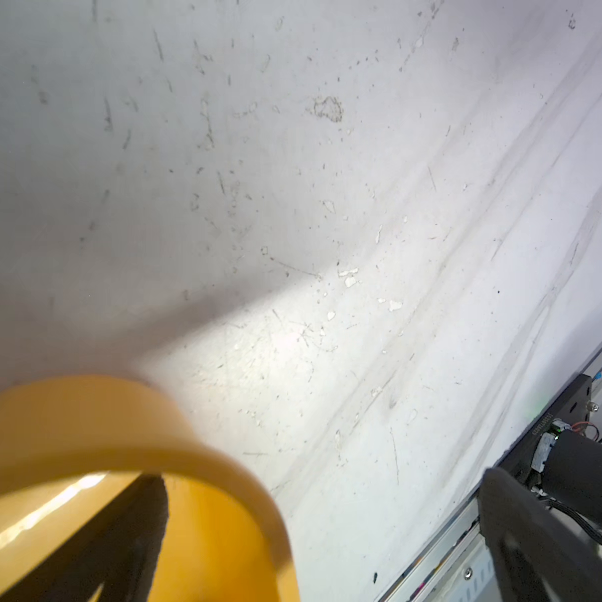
lens-to-yellow bin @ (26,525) distance: 11.0 cm
claw alignment to the yellow bin: left by 9.9 cm, down by 2.4 cm
